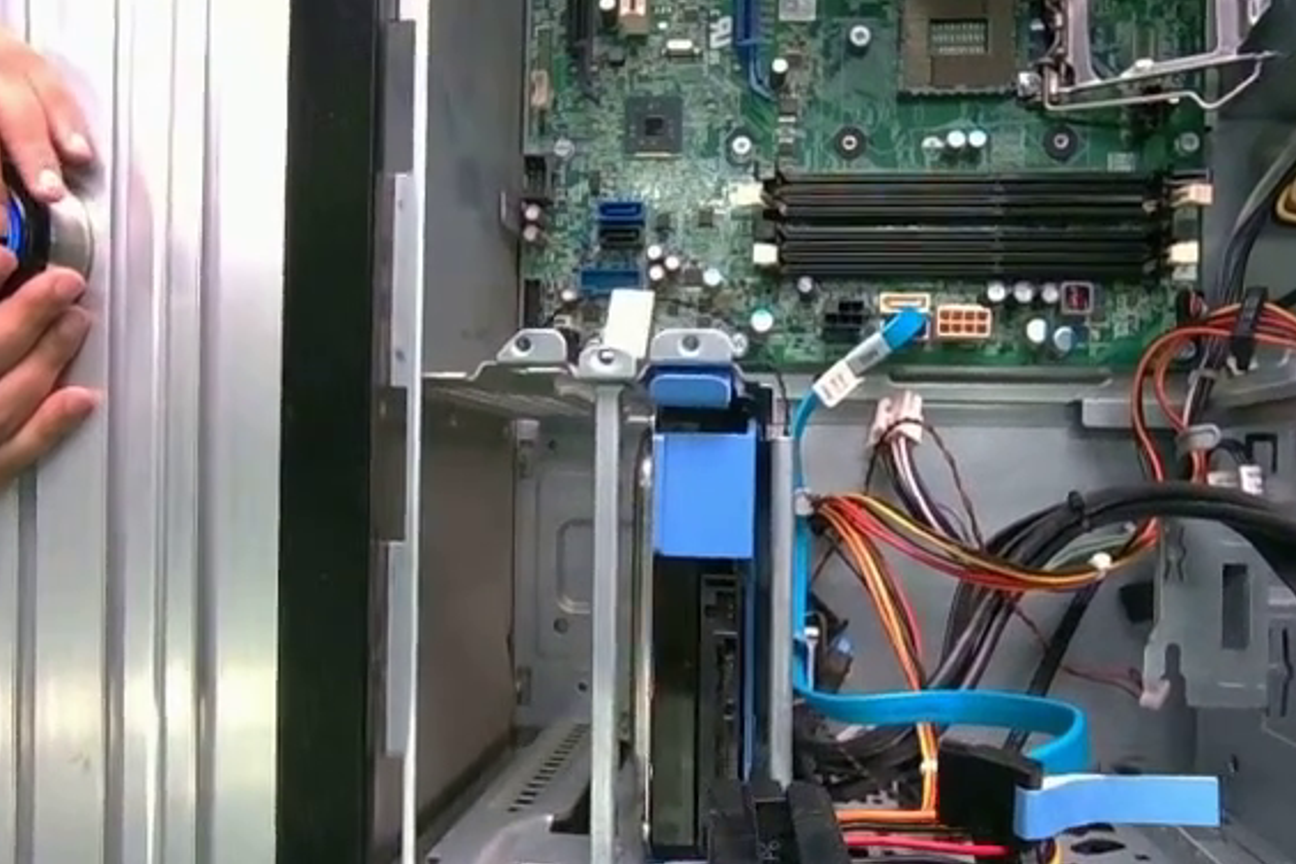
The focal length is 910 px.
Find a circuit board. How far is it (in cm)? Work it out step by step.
Pixel: (667, 120)
Edges: (527, 139), (1202, 139)
Size in pixels = 1202 - 527 = 675 px
Real size ≈ 24.4 cm
Distance = focal length · real size / size in pixels = 910 · 24.4 / 675 = 32.9 cm
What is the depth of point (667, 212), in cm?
33.4
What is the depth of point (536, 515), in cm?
35.4
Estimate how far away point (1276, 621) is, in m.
0.320
